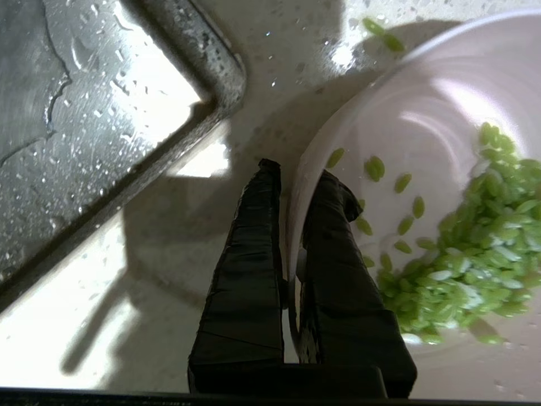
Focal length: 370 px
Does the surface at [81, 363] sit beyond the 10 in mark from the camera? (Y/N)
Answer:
N
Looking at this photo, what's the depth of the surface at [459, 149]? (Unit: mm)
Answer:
160
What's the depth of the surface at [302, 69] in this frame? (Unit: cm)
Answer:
14.4
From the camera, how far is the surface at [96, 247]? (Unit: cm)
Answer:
14.9
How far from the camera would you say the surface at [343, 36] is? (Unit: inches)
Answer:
5.6
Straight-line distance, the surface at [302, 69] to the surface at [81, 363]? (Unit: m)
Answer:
0.160
